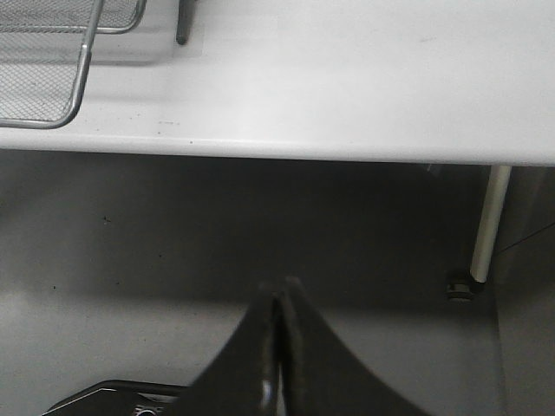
(1) Quick check: how far is the surface at <70, 148> from the surface at <150, 267>? Round it.
Solution: 77 cm
(2) how far away is the surface at <150, 267> from the camera in this shot
Round it.
Solution: 114 cm
(3) Given the surface at <70, 148> and the surface at <336, 314>, return the one closer to the camera.
Solution: the surface at <70, 148>
(4) Give me the range from the camera to the surface at <136, 347>. Round it.
Solution: 107 cm
